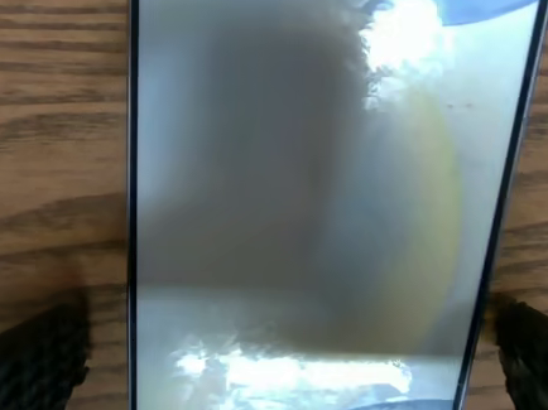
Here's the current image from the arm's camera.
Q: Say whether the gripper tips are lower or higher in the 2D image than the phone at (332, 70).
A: The gripper tips are lower in the 2D image.
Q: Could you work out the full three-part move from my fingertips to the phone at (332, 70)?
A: I'd say 1.1 centimeters to the right, 5.6 centimeters up and 1.4 centimeters forward.
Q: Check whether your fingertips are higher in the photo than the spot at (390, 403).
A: Yes.
